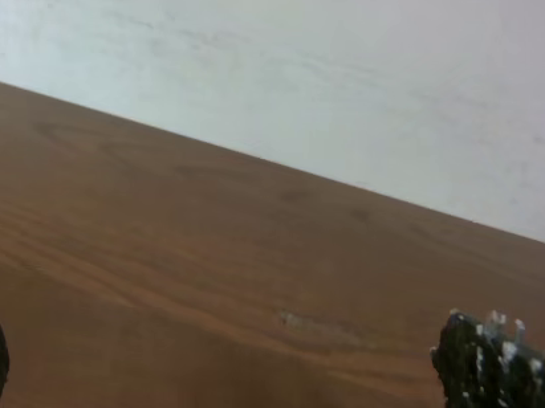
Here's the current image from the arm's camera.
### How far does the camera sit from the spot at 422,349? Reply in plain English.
Approximately 14.9 inches.

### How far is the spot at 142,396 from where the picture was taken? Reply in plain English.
It's roughly 10.3 inches from the lens.

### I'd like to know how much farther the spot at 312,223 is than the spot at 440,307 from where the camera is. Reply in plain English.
Roughly 2.8 inches farther from the camera.

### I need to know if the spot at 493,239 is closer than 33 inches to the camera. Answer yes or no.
yes

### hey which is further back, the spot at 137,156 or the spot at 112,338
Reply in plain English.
The spot at 137,156 lies farther out.

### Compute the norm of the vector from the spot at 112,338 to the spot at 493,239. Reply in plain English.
I'd say 20.2 inches.

